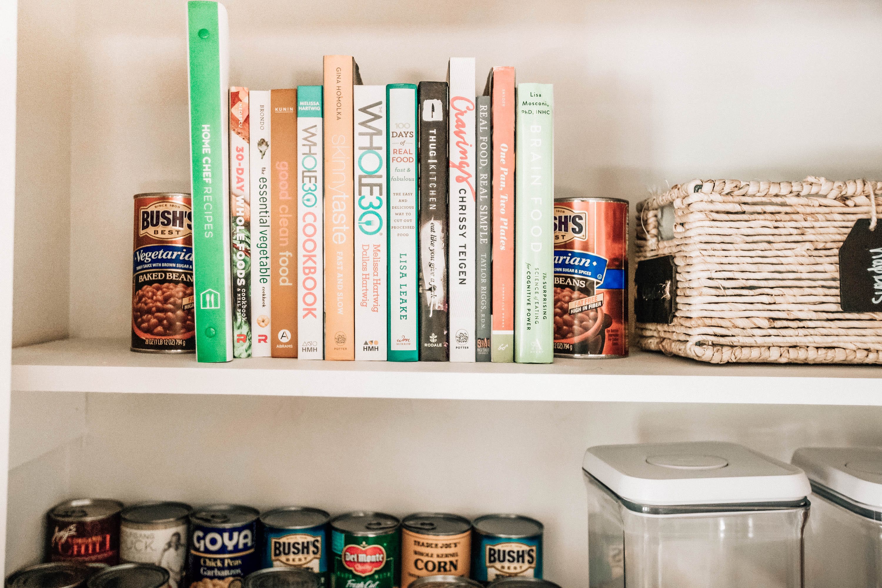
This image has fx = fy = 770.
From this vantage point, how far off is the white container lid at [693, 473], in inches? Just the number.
23.3
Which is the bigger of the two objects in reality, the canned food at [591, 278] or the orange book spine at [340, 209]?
orange book spine
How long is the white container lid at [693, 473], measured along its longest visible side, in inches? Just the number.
6.9
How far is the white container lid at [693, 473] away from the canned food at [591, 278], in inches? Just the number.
6.9
